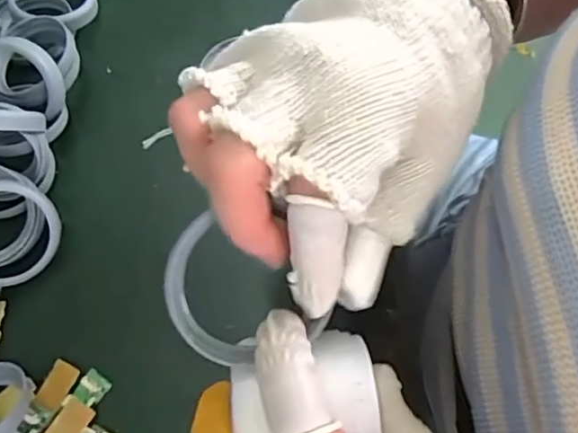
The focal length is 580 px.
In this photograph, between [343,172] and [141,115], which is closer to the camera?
[343,172]

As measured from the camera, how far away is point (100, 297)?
1.102 feet

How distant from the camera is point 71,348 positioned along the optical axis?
1.069ft

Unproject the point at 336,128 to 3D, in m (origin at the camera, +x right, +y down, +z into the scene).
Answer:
(0.015, -0.028, 0.178)

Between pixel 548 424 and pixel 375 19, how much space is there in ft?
0.500

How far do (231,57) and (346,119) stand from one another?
59mm

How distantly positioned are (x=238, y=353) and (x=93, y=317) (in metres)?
0.151

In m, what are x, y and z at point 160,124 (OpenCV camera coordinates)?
(-0.085, -0.062, 0.385)

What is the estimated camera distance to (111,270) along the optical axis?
0.342 meters

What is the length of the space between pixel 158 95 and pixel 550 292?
277 millimetres

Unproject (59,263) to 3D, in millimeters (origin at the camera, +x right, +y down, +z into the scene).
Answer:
(-134, 26, 346)

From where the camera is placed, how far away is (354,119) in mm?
178

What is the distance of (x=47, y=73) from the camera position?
1.187ft

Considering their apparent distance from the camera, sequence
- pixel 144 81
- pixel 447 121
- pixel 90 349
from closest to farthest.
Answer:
pixel 447 121
pixel 90 349
pixel 144 81

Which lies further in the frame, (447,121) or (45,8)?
(45,8)

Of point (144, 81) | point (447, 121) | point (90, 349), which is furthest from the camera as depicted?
point (144, 81)

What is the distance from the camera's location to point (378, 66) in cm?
18.1

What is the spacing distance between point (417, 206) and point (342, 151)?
0.160 feet

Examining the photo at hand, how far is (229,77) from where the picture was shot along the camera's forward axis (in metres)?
0.198

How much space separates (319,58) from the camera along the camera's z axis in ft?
0.596

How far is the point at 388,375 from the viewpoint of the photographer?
0.769ft

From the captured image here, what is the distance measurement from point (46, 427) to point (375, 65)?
0.251m

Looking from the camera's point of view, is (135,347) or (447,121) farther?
(135,347)
